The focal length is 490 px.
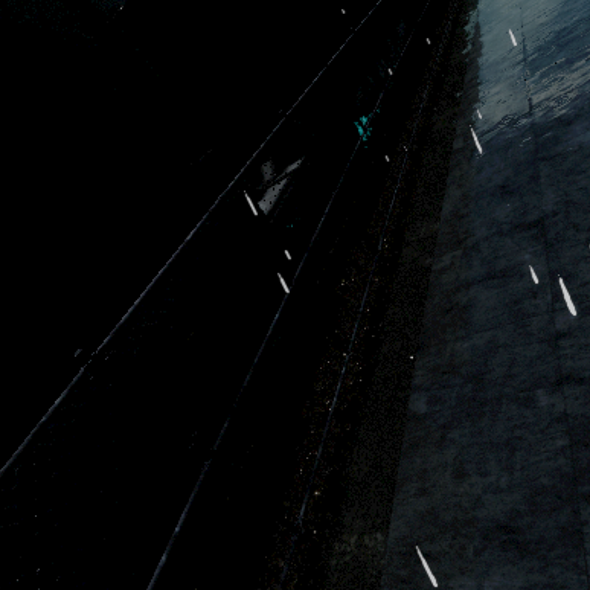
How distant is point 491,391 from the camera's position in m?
3.63

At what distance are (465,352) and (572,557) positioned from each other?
6.35 feet

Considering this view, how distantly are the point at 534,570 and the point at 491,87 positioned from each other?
869 cm

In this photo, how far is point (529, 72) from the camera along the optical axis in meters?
8.37

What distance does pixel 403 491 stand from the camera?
344 cm

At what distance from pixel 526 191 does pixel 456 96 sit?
6.52 m

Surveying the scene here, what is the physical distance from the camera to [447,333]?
4.50m

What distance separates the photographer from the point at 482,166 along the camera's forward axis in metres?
6.74

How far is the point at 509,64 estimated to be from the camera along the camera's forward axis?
933cm

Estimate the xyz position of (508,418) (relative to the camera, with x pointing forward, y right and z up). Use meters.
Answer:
(3.35, 1.55, -0.90)

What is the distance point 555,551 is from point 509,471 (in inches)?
23.1

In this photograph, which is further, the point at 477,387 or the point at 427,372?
the point at 427,372

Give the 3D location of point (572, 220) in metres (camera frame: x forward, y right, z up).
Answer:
(4.61, 2.71, 0.70)

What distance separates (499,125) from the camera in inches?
293

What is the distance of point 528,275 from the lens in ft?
14.4

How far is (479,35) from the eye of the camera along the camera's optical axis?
12.5 m

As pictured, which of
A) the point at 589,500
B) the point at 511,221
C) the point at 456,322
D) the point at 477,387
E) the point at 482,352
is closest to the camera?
the point at 589,500

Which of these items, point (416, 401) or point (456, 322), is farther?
point (456, 322)

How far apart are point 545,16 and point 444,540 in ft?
36.9

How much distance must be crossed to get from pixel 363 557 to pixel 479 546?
110cm

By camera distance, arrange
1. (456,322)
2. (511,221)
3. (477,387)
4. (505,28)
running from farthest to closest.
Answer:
(505,28)
(511,221)
(456,322)
(477,387)

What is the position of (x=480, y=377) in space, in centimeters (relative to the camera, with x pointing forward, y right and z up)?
(381, 153, -68)
